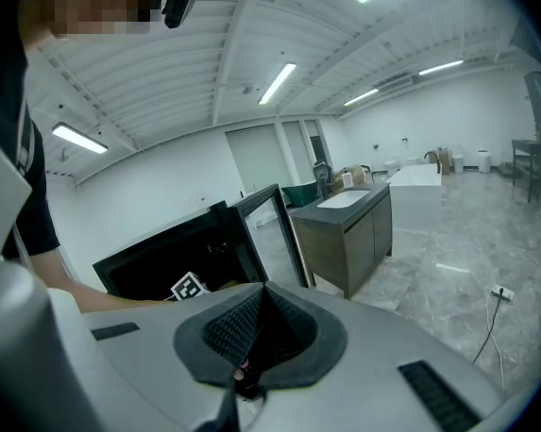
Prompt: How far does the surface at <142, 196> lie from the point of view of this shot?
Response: 255.0 centimetres

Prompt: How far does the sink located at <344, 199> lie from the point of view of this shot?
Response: 104.9 centimetres

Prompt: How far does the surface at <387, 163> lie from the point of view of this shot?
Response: 362.7 centimetres

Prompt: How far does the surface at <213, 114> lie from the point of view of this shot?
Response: 258.8 centimetres

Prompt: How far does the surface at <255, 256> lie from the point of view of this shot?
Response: 31.8 centimetres

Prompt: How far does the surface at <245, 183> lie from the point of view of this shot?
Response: 369.3 centimetres

